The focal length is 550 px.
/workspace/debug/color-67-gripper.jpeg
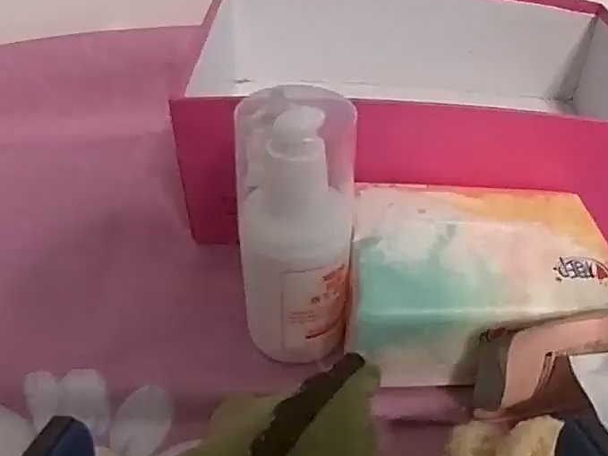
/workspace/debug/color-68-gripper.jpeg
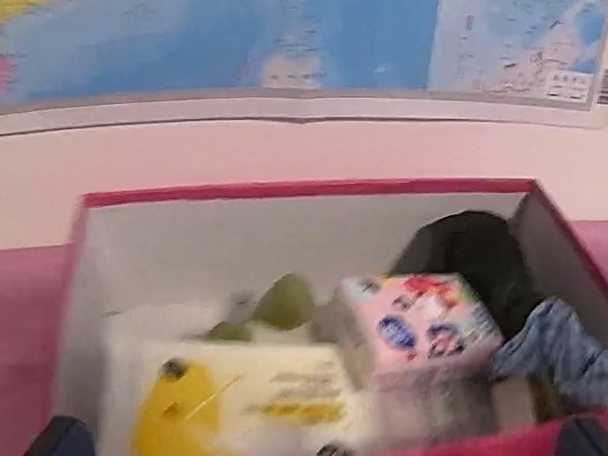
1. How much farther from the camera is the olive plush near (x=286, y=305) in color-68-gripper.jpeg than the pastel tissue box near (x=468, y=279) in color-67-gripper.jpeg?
6.7cm
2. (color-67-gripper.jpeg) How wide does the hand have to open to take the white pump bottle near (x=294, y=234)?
4.3cm
